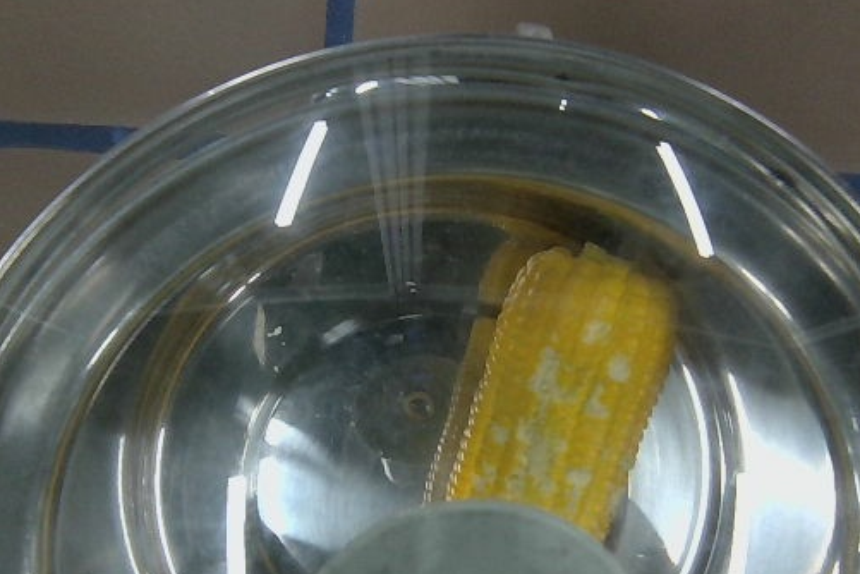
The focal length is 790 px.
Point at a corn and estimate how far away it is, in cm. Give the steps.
Location: (577, 360)
Edge pixels: (486, 360), (646, 418)
Apparent size = sqrt((646 - 486)**2 + (418 - 360)**2) = 170 px
Real size ~ 4.8 cm
Depth = focal length * real size / apparent size = 790 * 4.8 / 170 = 22.3 cm
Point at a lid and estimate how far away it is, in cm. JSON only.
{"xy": [196, 380], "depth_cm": 25.3}
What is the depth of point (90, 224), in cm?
17.6
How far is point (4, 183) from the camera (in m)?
0.295
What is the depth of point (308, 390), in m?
0.273
